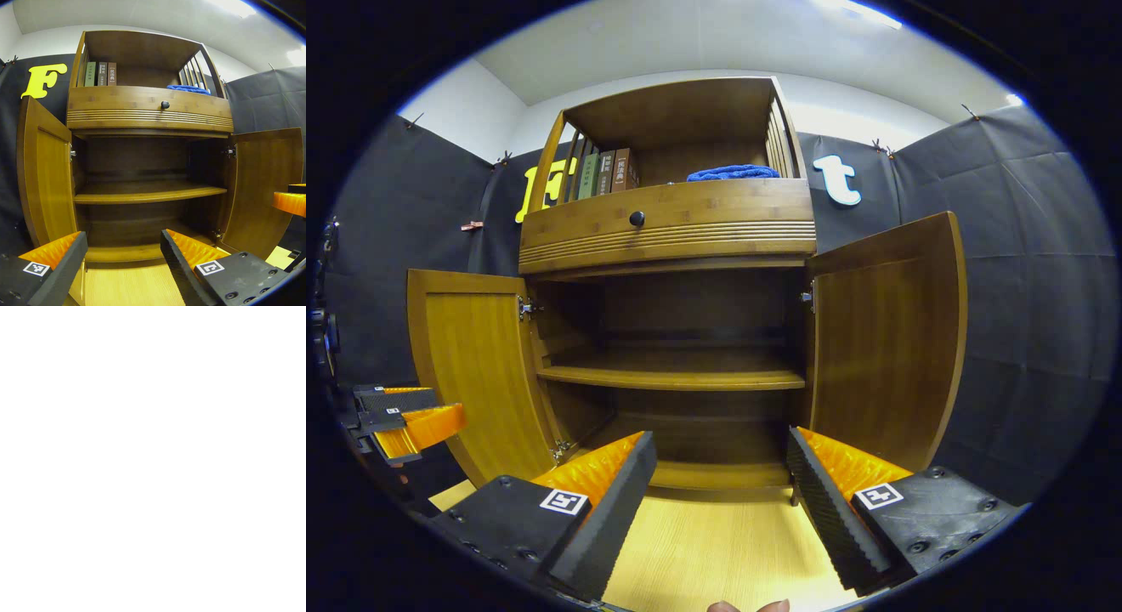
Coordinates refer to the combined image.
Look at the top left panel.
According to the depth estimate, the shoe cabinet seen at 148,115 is 43.7 centimeters from the camera.
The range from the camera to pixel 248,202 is 40.6 centimeters.
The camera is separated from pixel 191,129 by 47.6 centimeters.
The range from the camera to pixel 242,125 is 129.6 centimeters.
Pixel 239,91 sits 125.5 centimeters from the camera.
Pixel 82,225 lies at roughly 44.1 centimeters from the camera.
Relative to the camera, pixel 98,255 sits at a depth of 44.9 centimeters.
